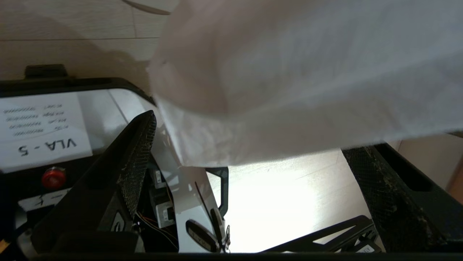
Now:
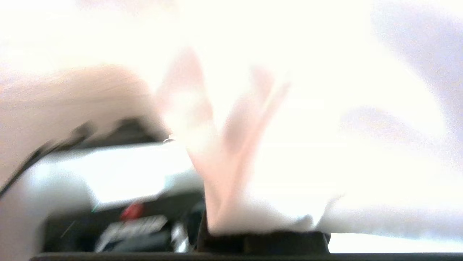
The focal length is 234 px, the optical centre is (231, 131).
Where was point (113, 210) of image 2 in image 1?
[25, 179]
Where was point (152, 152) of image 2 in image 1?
[71, 103]
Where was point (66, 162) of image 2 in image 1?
out of view
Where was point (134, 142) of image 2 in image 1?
[41, 90]
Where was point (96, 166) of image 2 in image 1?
out of view
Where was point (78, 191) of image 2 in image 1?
out of view
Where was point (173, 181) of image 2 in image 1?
[105, 138]
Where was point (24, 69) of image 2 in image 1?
out of view
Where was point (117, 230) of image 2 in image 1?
[36, 203]
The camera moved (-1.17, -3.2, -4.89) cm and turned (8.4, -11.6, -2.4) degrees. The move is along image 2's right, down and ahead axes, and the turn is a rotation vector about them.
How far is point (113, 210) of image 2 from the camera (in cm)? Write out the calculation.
Same point in image 1: (25, 179)
Lens distortion: small
Corrected for the turn = (25, 179) rotated by (-8.4, 11.6, 2.4) degrees = (90, 200)
Parallax in x = 90 − 113 = -23 px
Pixels from centre = 90 − 231 = -141 px
Depth = (focal length × move right − pixels from centre × move ahead) ÷ parallax = (234 × (-1.17) − (-141) × (-4.89)) ÷ (-23) = (-273.78 − 689.49) ÷ (-23) = -963.27 ÷ (-23) = 41.9 cm
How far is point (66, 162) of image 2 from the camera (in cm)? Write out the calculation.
Same point in image 1: out of view, so can't triangulate
Depth ≈ 36.6 cm
